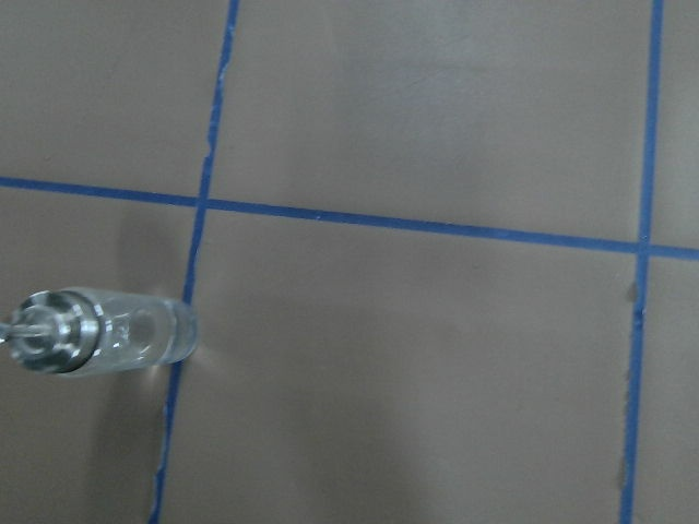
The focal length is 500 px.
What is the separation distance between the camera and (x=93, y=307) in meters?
0.327

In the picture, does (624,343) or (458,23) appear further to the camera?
(458,23)

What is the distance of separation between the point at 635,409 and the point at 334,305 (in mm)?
273

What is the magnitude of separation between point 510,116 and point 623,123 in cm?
10.0

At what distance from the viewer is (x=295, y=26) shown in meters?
0.496

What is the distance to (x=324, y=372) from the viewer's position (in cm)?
45.7

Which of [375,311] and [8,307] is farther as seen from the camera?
[8,307]

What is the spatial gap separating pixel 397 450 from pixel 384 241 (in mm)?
186

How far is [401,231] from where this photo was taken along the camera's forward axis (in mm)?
464

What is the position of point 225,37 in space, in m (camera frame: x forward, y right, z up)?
(0.502, -0.124, 0.221)

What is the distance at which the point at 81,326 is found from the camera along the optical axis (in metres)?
0.313

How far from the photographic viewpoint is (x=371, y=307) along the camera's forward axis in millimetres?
459

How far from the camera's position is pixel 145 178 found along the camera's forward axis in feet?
1.619

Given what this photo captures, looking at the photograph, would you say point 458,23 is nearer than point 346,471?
No

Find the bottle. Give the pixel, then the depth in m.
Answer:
(108, 333), 0.336 m

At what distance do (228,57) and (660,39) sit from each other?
0.406 m

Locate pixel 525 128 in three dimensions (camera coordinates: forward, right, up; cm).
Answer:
(46.4, 16.1, 12.1)

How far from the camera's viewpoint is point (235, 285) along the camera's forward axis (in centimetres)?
47.3
